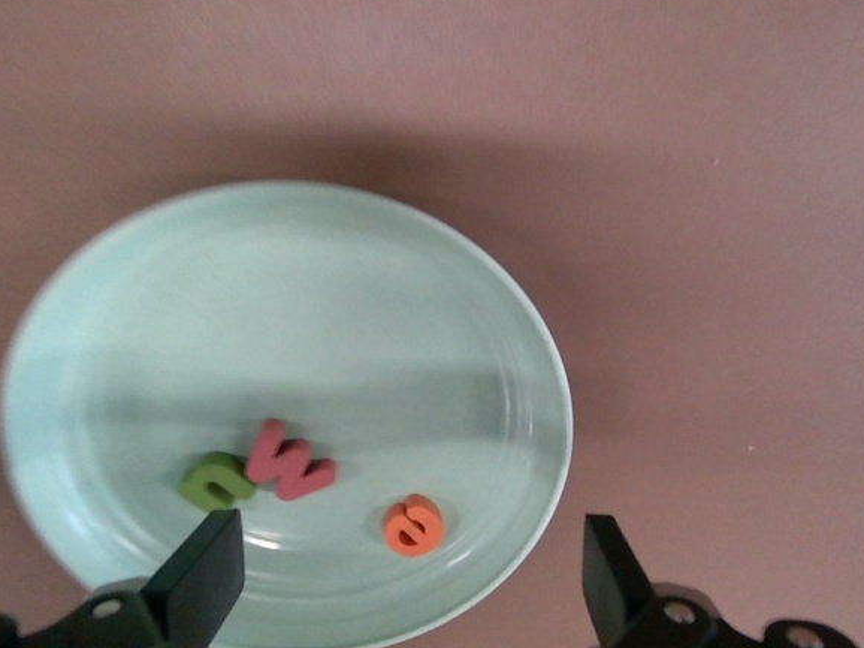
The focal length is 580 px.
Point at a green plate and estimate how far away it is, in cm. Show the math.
Pixel: (320, 313)
Opposite edges: (41, 295), (538, 538)
Size in the image = √((538 - 41)² + (538 - 295)²) = 553 px
Real size ≈ 19.8 cm
Distance from the camera = focal length · real size / size in the image = 580 · 19.8 / 553 = 20.8 cm
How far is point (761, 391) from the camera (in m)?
0.25
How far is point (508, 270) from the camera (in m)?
0.22
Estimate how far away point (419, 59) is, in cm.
19.2
